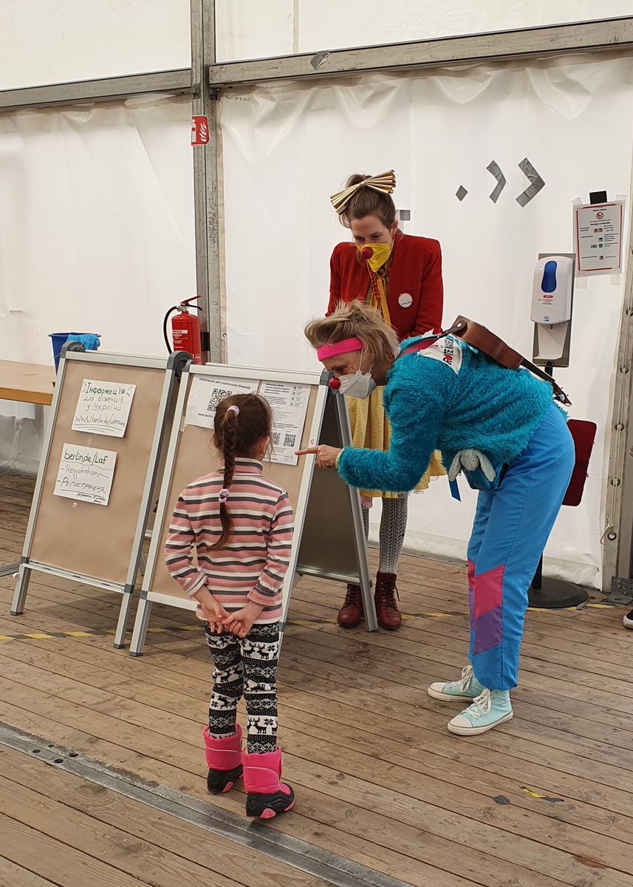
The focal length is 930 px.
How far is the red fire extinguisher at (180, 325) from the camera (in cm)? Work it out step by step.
Opposite edges: (195, 295), (197, 364)
Actual size: about 35.6 cm
Size in pixels = sqrt((197 - 195)^2 + (364 - 295)^2) = 69 px
Depth = focal length * actual size / size in pixels = 930 * 35.6 / 69 = 479.8 cm
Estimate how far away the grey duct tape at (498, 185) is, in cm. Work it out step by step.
Opposite edges: (492, 160), (496, 201)
Actual size: about 18.2 cm
Size in pixels = sqrt((496 - 492)^2 + (201 - 160)^2) = 41 px
Depth = focal length * actual size / size in pixels = 930 * 18.2 / 41 = 412.8 cm
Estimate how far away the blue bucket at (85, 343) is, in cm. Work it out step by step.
Opposite edges: (49, 338), (100, 338)
Actual size: about 24.9 cm
Size in pixels = 100 - 49 = 51 px
Depth = focal length * actual size / size in pixels = 930 * 24.9 / 51 = 454.1 cm
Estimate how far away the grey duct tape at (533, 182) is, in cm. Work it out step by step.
Opposite edges: (524, 158), (524, 206)
Actual size: about 21.1 cm
Size in pixels = 206 - 158 = 48 px
Depth = focal length * actual size / size in pixels = 930 * 21.1 / 48 = 408.8 cm
